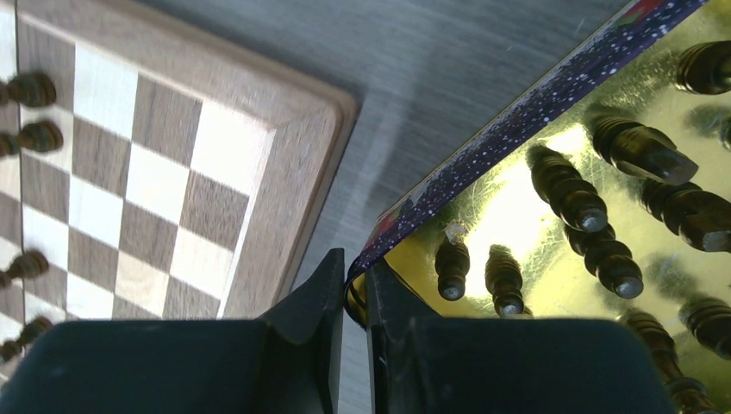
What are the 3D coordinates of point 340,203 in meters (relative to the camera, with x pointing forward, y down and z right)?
(0.180, -0.004, -0.010)

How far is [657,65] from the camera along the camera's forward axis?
0.418ft

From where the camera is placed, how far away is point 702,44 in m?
0.121

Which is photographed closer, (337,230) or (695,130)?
(695,130)

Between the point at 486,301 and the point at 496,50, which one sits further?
the point at 486,301

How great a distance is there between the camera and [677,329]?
0.528 feet

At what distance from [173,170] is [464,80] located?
0.130 metres

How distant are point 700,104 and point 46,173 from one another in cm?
28.1

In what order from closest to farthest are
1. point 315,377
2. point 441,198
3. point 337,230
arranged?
point 315,377, point 441,198, point 337,230

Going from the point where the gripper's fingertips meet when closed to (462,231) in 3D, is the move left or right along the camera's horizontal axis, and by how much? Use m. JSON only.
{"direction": "right", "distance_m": 0.047}

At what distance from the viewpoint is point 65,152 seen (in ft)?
0.572

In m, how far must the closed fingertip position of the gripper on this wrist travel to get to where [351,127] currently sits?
0.055

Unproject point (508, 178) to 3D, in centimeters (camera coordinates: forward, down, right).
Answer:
(15.1, -1.4, 6.0)

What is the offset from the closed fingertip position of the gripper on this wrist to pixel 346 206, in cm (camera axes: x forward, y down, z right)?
(3.0, -2.0, -0.4)

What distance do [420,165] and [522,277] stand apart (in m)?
0.068

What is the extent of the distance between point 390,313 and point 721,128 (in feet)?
0.461

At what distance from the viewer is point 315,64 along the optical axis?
0.159m

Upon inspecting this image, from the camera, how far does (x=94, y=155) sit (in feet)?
0.563

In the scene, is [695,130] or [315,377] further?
[695,130]

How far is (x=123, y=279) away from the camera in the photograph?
0.647ft

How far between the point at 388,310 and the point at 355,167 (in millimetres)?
98

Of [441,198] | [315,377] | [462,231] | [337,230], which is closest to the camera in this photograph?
[315,377]

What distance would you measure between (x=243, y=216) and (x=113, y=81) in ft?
0.255

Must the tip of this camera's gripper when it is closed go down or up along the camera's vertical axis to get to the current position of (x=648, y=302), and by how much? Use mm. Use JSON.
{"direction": "down", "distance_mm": 21}

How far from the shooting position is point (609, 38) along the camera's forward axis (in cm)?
11.0

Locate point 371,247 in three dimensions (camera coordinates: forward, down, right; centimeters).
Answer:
(13.3, 1.3, 0.4)

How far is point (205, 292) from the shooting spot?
0.188 meters
